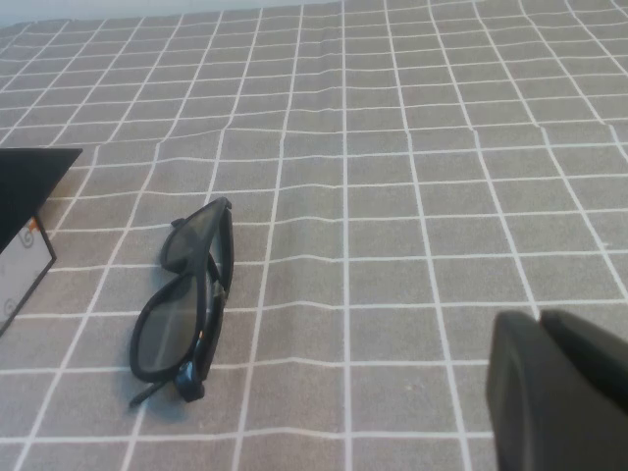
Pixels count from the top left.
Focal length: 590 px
nearer the camera? pixel 557,37 or pixel 310,235
Pixel 310,235.
How far from the case at 23,200 is pixel 333,216?
Around 193 mm.
Camera-to-pixel 597,201 range?
Around 396 mm.
Could you check which is nearer to the camera, the case at 23,200 or pixel 379,54?
The case at 23,200.
